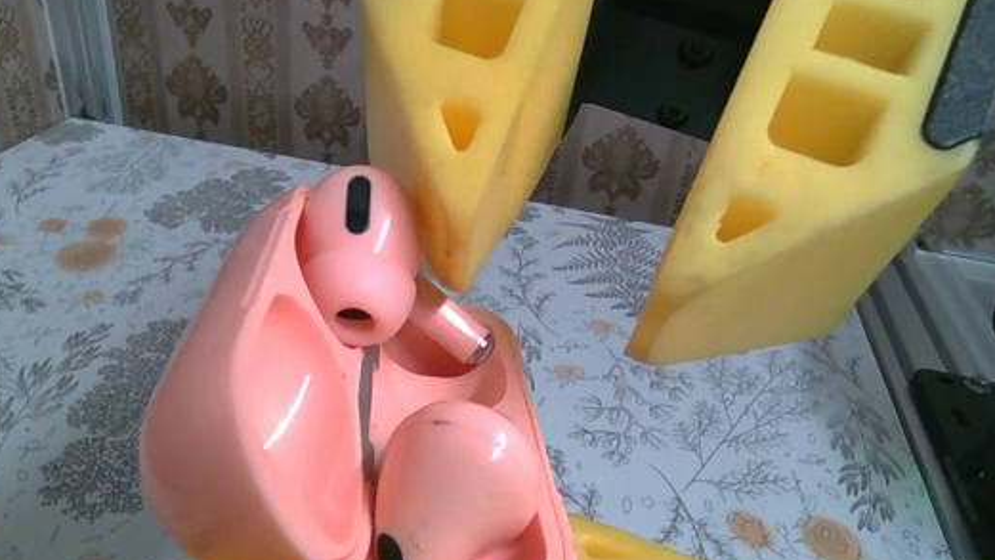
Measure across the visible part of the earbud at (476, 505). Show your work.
True size ~ 1.5 cm
Opposite edges: (375, 505), (537, 505)
Size in pixels = 537 - 375 = 162 px
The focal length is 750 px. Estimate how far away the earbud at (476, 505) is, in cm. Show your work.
Distance = focal length * true size / size in pixels = 750 * 1.5 / 162 = 6.9 cm
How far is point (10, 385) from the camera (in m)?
0.401
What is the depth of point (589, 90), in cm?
15.4
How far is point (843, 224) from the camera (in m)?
0.078
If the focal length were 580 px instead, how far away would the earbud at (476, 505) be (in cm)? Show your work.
Distance = focal length * true size / size in pixels = 580 * 1.5 / 162 = 5.4 cm
